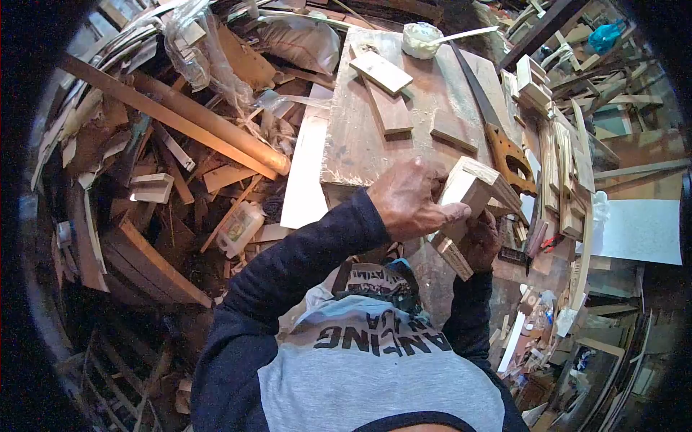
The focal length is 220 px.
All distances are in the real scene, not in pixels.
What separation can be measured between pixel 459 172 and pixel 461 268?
0.373ft

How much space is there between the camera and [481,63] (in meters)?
0.406

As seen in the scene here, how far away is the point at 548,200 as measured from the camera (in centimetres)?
43.7

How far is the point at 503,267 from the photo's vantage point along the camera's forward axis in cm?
45.2

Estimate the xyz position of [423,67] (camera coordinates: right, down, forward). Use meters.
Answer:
(0.140, -0.340, 0.378)

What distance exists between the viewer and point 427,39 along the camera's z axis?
14.11 inches

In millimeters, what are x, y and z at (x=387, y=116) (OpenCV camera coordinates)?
(49, -181, 342)

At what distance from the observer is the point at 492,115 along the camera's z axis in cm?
37.3

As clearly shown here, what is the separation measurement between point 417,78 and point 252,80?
0.873 metres

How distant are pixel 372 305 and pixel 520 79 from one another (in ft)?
2.396

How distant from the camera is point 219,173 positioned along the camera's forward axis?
1.045 m

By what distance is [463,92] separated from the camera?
1.255ft

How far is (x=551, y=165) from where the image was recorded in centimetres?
43.5

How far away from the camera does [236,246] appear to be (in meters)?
1.136

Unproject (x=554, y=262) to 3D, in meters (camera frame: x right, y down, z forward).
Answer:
(0.592, 0.117, 0.465)
